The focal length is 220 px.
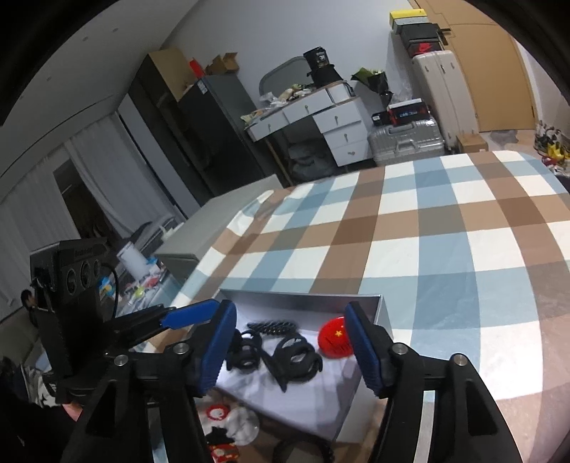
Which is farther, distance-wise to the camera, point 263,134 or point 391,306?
point 263,134

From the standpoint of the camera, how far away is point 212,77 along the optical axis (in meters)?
1.490

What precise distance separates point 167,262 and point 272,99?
61.96 inches

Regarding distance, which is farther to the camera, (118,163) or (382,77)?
(118,163)

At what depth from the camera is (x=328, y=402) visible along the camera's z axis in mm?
145

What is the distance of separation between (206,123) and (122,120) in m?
1.857

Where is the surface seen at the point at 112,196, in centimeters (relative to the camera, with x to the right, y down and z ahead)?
(-260.5, -74.6, 235.4)

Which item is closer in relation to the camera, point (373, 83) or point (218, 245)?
point (218, 245)

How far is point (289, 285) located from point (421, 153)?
4.064 feet

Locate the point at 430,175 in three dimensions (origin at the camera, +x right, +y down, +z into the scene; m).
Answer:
(0.252, -0.130, 0.324)

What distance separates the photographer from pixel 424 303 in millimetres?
173

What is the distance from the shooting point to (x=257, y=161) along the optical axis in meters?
1.899

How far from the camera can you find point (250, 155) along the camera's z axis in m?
1.862

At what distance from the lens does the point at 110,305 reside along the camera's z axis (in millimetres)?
1125

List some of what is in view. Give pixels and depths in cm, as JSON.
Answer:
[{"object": "shallow grey box", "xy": [303, 301], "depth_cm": 17.8}]

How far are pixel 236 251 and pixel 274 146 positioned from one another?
177.4cm

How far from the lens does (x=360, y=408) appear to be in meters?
0.097

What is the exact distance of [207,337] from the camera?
0.078 meters
